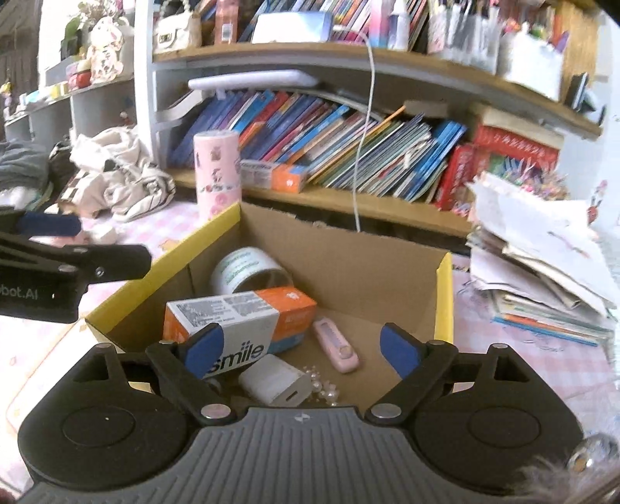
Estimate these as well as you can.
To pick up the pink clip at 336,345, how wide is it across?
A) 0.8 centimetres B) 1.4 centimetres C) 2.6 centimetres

C)

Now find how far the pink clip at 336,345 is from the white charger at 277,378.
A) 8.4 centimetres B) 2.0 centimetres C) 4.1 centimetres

A)

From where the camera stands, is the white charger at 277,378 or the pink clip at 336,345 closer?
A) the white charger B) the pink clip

A)

